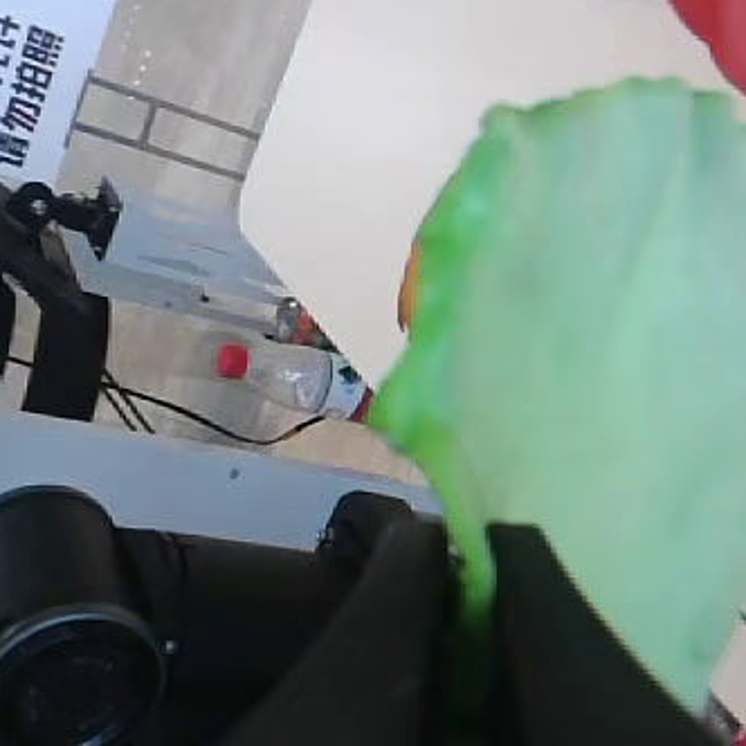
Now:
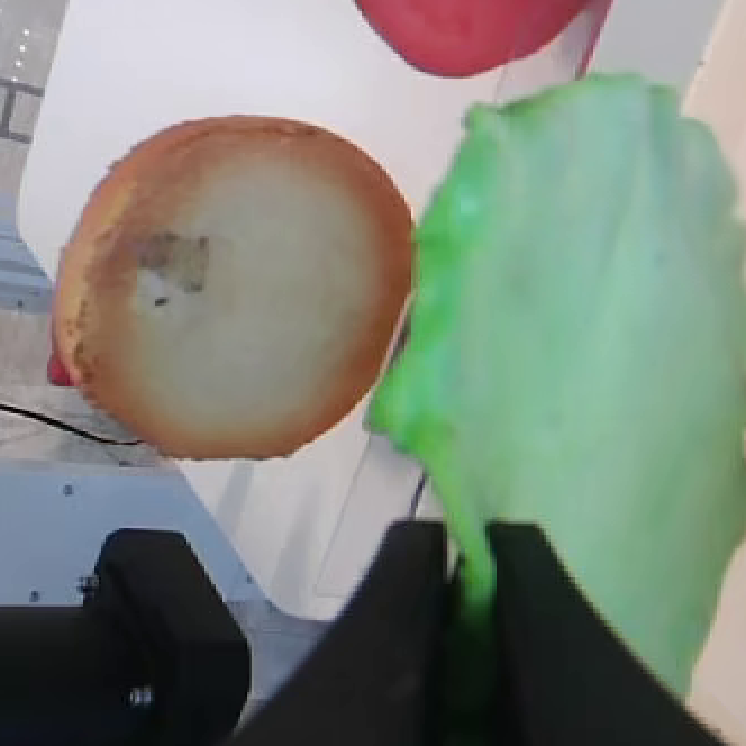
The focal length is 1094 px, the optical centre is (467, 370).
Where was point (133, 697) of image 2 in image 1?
hidden
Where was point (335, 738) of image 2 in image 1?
on the gripper
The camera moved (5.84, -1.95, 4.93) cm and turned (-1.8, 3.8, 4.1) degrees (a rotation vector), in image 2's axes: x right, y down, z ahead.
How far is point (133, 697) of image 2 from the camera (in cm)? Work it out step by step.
Match in image 1: hidden, so can't triangulate
Depth ~ 38.1 cm
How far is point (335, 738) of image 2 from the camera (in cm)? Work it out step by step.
Match in image 1: it moves with the camera, so can't triangulate
Depth ~ 7.5 cm
